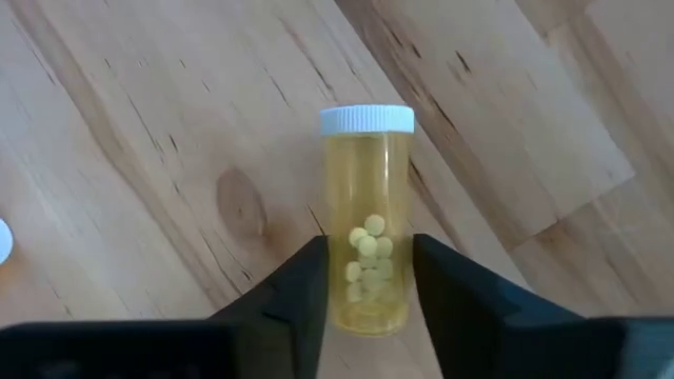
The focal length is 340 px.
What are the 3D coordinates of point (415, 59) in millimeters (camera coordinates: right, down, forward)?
(22, -41, 106)

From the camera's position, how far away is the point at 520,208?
0.341ft

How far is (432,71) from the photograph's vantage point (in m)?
0.105

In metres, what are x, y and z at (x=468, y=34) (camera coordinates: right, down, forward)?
(0.038, -0.048, 0.103)

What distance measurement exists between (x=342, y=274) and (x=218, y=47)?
85 mm

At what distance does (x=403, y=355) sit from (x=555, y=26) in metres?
0.112

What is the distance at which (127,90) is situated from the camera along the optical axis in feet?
0.394

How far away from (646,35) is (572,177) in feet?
0.146

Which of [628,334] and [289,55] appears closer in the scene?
[628,334]

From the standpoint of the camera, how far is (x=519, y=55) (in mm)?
101

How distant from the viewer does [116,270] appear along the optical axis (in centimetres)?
12.4

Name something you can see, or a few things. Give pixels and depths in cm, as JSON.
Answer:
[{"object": "yellow medicine bottle", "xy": [367, 211], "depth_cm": 9.2}, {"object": "white cap", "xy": [367, 120], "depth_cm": 8.6}]

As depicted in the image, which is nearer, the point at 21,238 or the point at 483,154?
the point at 483,154

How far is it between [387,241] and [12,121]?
0.147m

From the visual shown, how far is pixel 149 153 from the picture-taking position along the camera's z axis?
0.394ft

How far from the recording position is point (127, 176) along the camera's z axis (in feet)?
0.399

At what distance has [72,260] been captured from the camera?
127mm

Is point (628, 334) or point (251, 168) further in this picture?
point (251, 168)
